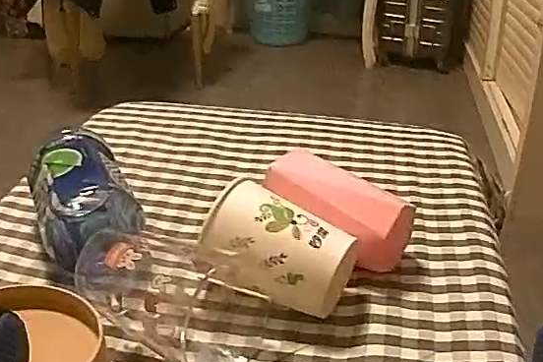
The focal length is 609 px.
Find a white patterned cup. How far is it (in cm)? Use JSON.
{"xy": [285, 251], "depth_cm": 33.3}
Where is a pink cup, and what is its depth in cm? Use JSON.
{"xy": [344, 206], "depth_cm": 37.9}
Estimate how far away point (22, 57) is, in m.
2.45
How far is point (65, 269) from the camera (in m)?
0.38
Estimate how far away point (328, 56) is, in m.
2.55
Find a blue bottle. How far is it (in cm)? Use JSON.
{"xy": [83, 192], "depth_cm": 36.0}
